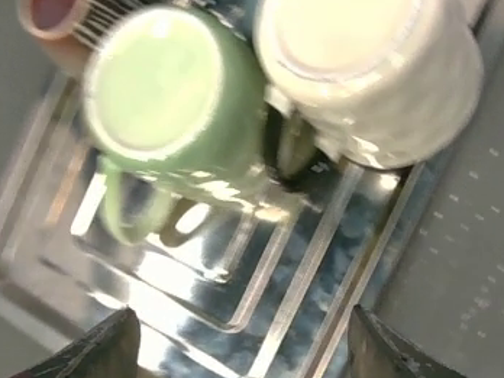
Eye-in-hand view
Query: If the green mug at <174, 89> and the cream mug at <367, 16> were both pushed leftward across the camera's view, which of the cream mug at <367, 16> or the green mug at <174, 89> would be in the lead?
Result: the green mug
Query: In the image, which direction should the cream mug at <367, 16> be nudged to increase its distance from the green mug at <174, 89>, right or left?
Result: right
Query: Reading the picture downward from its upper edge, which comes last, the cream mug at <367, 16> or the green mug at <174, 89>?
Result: the green mug
